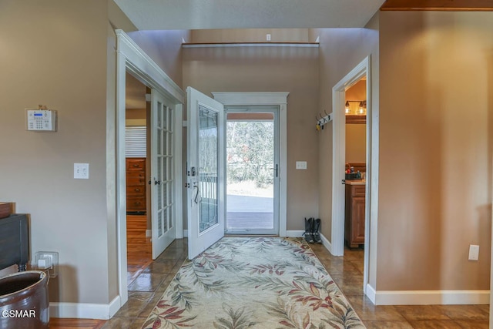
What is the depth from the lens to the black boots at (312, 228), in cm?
358.6
